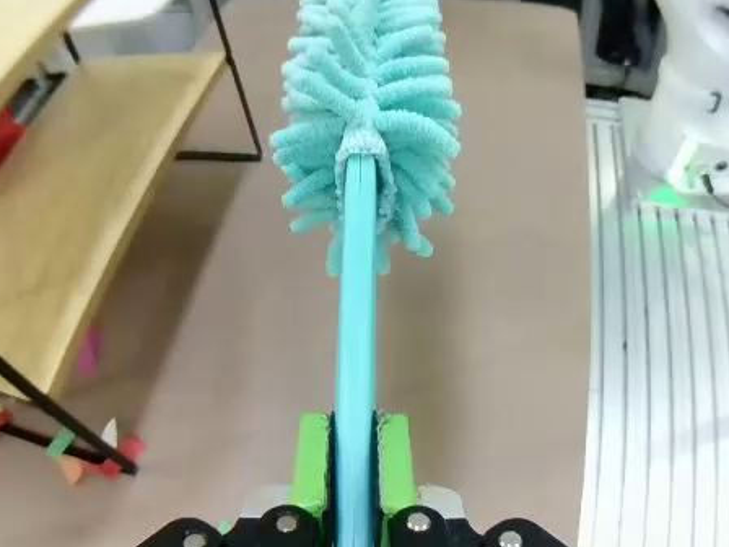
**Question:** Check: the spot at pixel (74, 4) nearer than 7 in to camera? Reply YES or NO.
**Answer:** NO

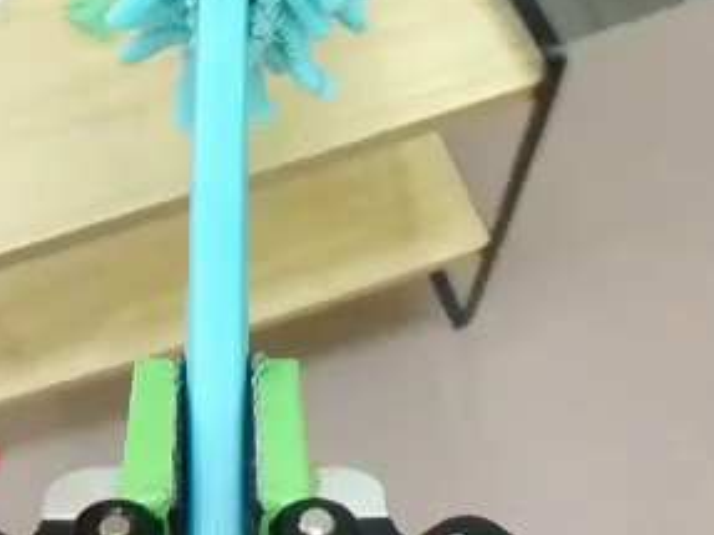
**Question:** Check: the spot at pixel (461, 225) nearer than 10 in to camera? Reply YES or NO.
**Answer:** NO

